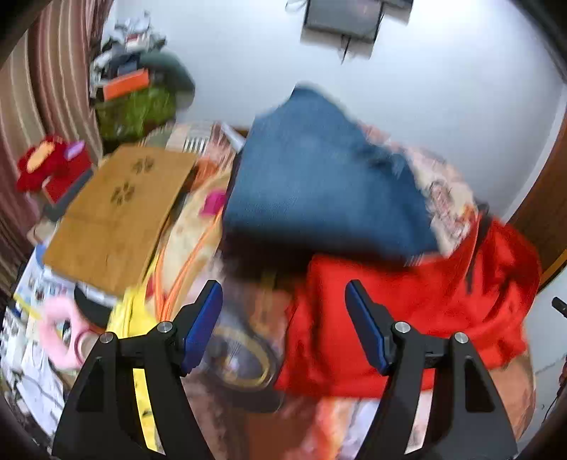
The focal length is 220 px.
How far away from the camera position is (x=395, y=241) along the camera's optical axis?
20.0cm

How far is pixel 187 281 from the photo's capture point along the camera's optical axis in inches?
10.39

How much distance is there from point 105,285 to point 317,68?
4.509 feet

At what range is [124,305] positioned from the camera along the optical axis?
0.806 ft

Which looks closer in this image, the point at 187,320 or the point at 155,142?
the point at 187,320

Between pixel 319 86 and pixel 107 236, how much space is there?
1.287 m

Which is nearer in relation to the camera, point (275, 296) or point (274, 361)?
point (274, 361)

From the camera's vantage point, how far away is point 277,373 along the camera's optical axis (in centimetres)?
22.2

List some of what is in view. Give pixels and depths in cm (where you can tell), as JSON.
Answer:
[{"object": "blue denim garment", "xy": [319, 184], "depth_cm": 21.4}, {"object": "flat cardboard sheet", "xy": [117, 212], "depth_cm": 42.5}, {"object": "striped curtain", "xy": [46, 88]}, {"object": "patterned bedspread", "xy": [247, 354], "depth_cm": 22.4}, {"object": "red toy", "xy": [46, 166]}, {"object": "red garment", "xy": [407, 318]}]

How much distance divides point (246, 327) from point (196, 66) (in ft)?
5.029

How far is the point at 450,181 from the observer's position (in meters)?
0.581

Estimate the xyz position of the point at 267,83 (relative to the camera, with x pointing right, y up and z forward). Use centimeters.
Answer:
(-9.8, 89.1, 112.5)

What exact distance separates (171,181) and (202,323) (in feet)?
1.842

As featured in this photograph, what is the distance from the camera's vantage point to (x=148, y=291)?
247 millimetres

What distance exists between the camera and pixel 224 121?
1356mm

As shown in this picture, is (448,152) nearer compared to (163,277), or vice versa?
(163,277)

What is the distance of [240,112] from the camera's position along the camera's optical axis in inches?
51.05

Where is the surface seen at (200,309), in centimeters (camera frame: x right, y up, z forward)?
(-3.7, -3.6, 8.7)
